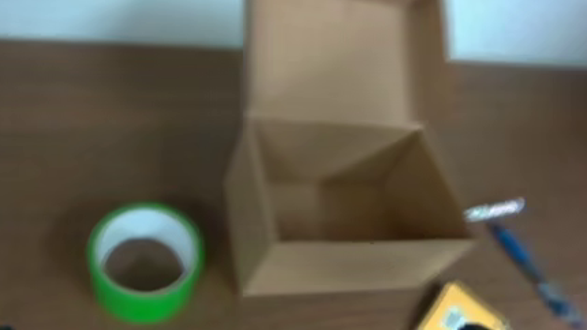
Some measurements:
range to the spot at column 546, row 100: 80cm
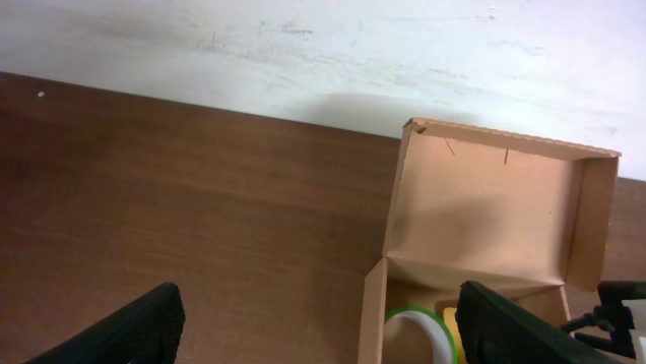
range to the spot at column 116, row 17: 43cm
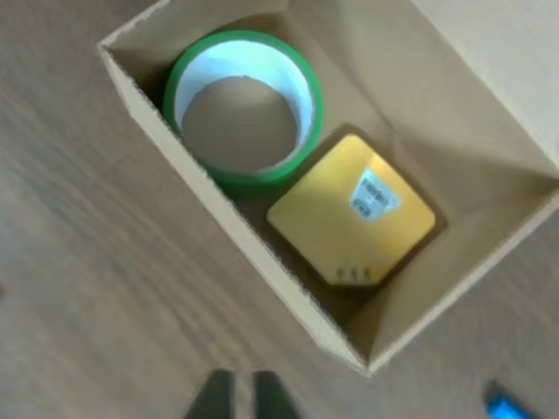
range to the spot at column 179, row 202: 32cm
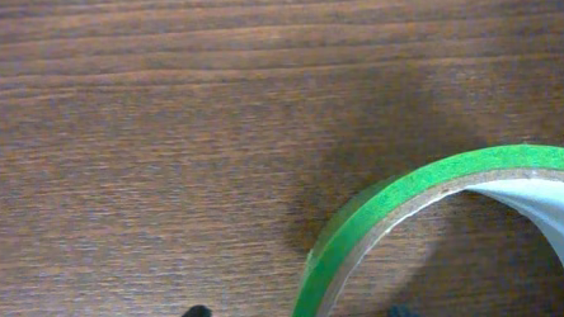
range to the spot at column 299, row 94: 13cm
